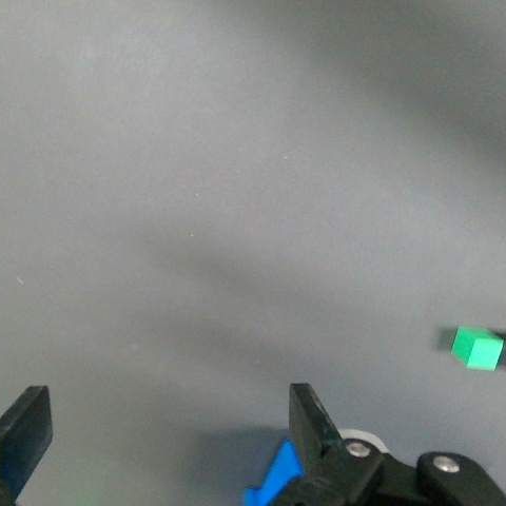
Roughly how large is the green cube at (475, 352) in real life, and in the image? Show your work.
Physical span ~ 5.2 cm
Endpoints: (472, 367), (482, 328)
Span in pixels = sqrt((482 - 472)**2 + (367 - 328)**2) = 40 px
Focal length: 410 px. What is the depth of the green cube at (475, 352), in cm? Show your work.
Distance from the camera = focal length * physical span / span in pixels = 410 * 5.2 / 40 = 53.3 cm
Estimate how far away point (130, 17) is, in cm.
41.5
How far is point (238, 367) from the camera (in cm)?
52.9
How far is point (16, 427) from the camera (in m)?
0.123
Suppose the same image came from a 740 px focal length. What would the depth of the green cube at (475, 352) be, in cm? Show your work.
Distance from the camera = focal length * physical span / span in pixels = 740 * 5.2 / 40 = 96.2 cm
